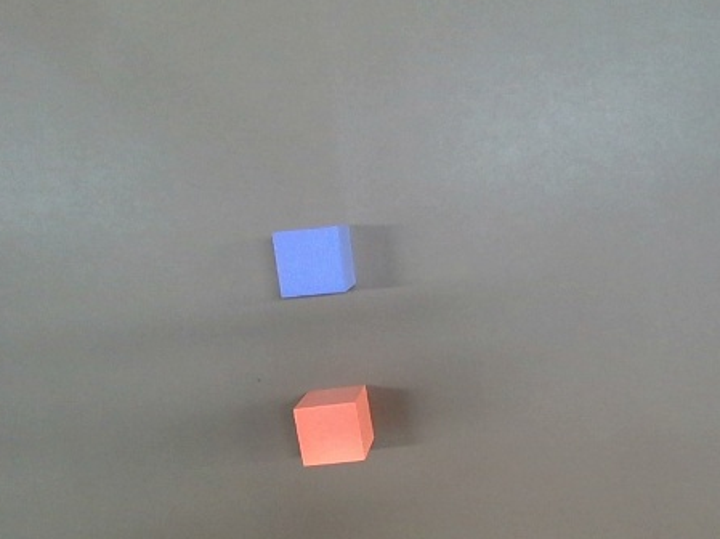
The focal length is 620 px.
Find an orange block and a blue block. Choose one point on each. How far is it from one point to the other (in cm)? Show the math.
Orange block: at (331, 417), depth ≈ 59.4 cm
Blue block: at (313, 257), depth ≈ 55.8 cm
Difference in the image plane ≈ 14.9 cm
Depth difference = 59.4 - 55.8 = 3.6 cm
Straight-line distance = √(difference in the image plane² + depth difference²) = √(14.9² + 3.6²) = 15.3 cm
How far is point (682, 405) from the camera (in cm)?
64.3
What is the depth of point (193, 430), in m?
0.664
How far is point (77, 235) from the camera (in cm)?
62.1
